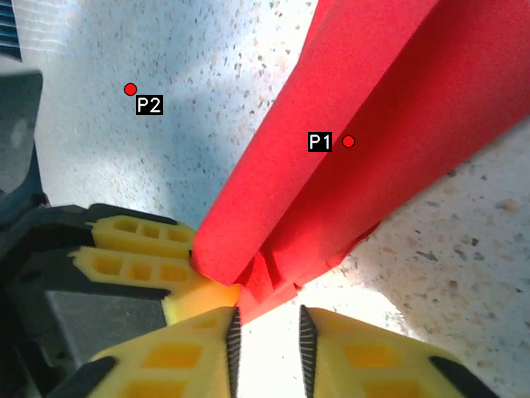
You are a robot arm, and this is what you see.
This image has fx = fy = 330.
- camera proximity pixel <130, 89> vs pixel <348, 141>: pixel <348, 141>
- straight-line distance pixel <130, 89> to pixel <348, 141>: 193 mm
